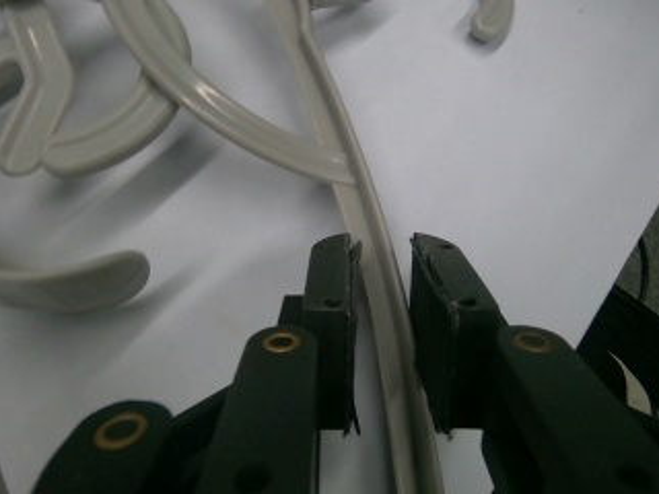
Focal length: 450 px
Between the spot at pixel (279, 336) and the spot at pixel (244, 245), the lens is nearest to the spot at pixel (279, 336).
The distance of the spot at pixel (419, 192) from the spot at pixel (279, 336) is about 2.8 inches.
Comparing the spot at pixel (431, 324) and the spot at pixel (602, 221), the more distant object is the spot at pixel (602, 221).
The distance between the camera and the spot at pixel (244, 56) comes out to 5.3 inches.
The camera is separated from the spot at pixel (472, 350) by 2.8 inches.
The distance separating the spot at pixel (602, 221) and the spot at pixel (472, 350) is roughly 3.3 inches.
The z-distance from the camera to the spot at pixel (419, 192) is 4.9 inches.
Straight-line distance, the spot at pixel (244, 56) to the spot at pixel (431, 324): 3.9 inches.
